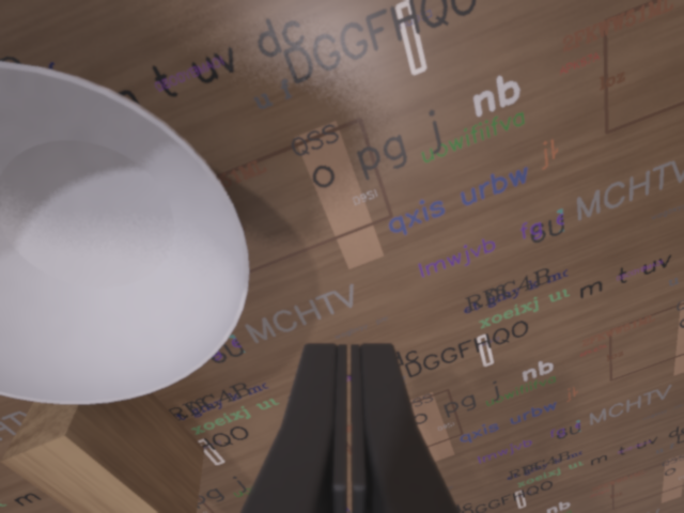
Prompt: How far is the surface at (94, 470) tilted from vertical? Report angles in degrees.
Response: 90°

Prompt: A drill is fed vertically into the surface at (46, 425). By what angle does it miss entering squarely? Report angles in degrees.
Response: 90°

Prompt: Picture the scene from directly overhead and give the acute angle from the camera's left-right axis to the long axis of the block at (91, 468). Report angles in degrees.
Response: 69°

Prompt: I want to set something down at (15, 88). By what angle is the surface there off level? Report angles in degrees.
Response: 51°

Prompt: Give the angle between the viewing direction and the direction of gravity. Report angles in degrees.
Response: 32°

